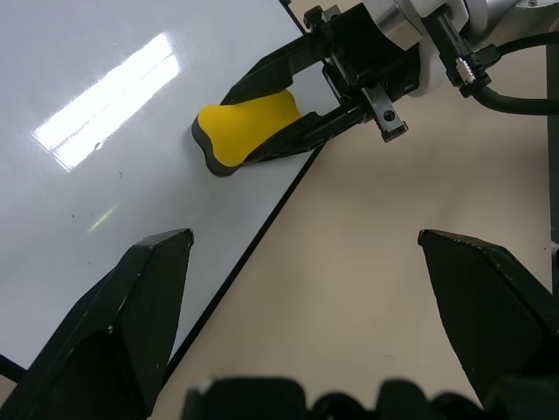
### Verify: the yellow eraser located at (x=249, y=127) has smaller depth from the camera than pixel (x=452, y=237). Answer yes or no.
No.

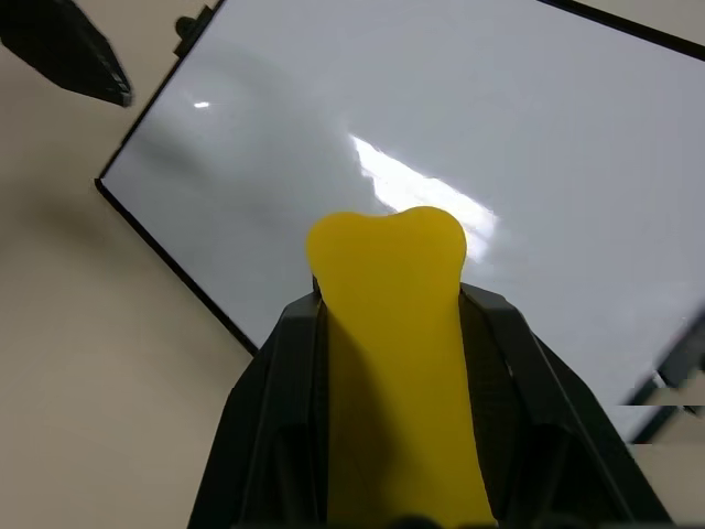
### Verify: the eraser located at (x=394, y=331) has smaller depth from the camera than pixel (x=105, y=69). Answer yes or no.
Yes.

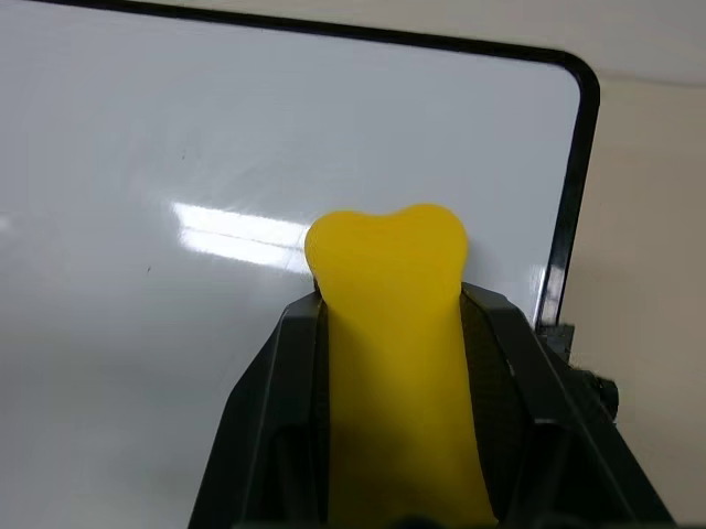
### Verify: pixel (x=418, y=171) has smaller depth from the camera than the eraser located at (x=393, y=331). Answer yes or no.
No.

